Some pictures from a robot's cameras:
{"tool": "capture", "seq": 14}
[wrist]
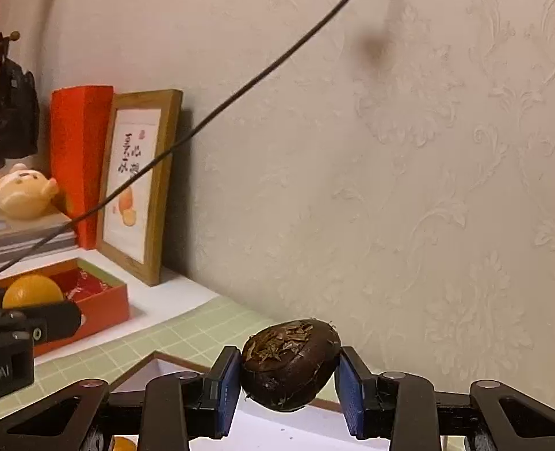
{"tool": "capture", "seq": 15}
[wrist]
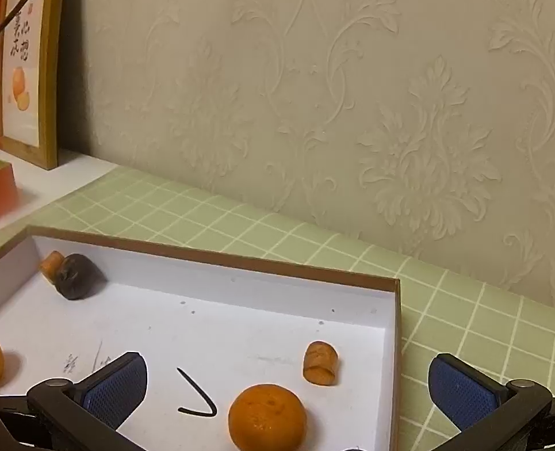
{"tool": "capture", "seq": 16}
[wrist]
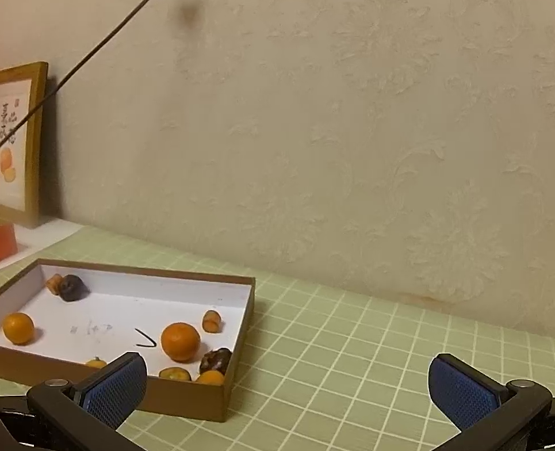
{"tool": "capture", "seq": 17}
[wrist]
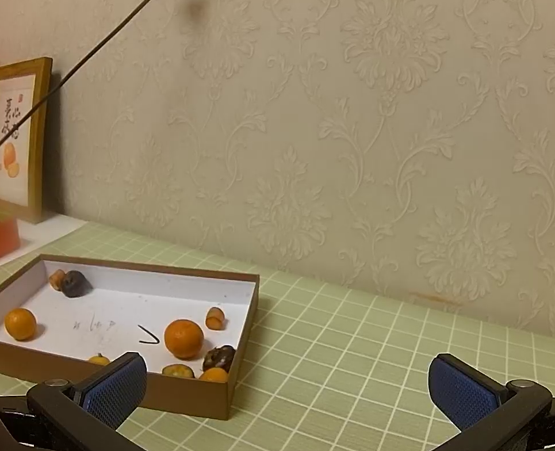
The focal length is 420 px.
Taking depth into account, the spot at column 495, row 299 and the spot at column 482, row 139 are 221 mm apart.
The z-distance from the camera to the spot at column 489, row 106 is 474 mm.
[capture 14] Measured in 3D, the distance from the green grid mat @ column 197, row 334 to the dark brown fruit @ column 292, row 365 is 490 mm.
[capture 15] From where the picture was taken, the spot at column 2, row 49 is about 649 mm away.
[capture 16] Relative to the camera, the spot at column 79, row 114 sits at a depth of 776 mm.
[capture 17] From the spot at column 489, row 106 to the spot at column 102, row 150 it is 675 mm.
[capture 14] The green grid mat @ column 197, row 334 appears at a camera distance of 587 mm.
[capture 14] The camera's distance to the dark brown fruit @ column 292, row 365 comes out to 124 mm.
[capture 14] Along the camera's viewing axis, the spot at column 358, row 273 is 551 mm out.
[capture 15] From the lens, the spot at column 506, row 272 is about 366 mm away.
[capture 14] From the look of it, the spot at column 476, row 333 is 449 mm from the camera.
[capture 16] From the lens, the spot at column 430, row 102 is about 509 mm away.
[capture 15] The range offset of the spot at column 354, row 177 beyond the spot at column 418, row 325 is 111 mm.
